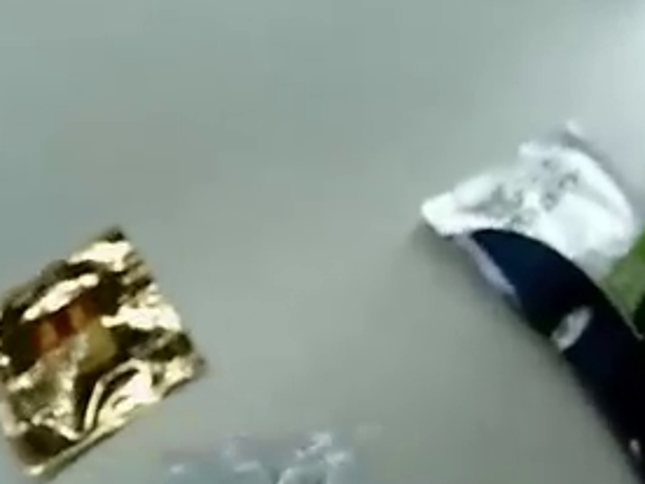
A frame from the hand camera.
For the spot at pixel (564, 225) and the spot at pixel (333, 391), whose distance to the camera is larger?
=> I think the spot at pixel (564, 225).
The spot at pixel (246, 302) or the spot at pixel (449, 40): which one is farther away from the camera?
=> The spot at pixel (449, 40) is the more distant one.
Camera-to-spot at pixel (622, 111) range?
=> I'd estimate 247 mm.
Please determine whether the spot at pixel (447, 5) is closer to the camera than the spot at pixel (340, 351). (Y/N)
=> N
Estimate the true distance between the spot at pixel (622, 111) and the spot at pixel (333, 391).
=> Approximately 240 mm.
